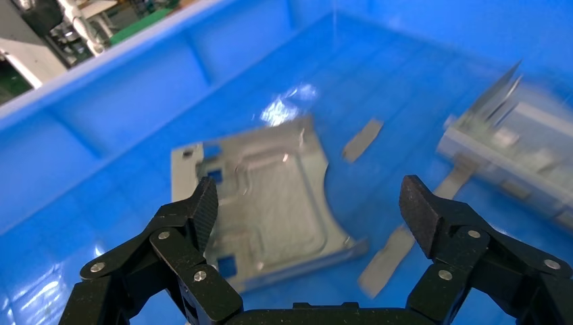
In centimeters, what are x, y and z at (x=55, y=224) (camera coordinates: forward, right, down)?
(32.0, -25.5, 6.4)

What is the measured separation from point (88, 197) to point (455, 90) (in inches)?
17.56

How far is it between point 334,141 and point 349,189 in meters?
0.06

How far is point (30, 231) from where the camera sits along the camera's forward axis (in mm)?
318

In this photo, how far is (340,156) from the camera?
31.7 centimetres

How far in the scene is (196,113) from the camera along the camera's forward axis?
1.270 ft

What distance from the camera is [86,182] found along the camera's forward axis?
347 millimetres

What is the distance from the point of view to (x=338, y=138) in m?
0.33

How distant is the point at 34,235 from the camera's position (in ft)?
1.03

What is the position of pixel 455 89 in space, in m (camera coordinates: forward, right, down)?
(0.347, 0.200, -0.091)

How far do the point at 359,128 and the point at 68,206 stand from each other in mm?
343

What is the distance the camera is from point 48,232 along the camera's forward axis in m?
0.32

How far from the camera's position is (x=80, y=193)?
1.113 ft

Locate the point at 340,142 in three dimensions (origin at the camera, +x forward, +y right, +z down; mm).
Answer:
(328, 59, -26)

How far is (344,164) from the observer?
31.0 centimetres
